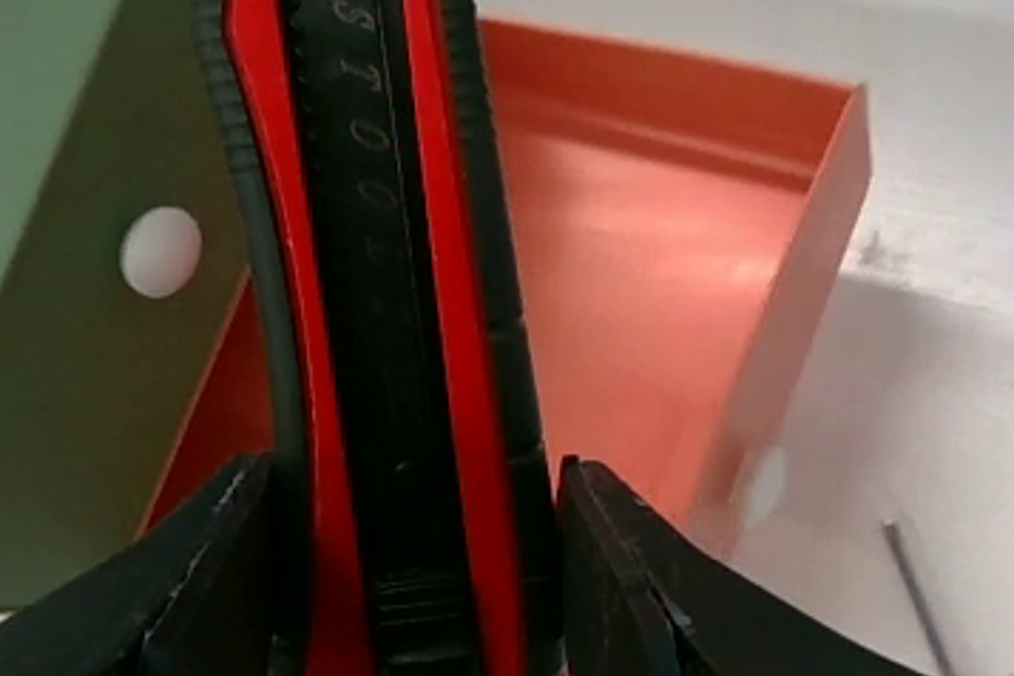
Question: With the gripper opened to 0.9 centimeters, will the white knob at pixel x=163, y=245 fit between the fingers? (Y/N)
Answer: N.

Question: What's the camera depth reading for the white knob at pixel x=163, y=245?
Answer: 25.5 centimeters.

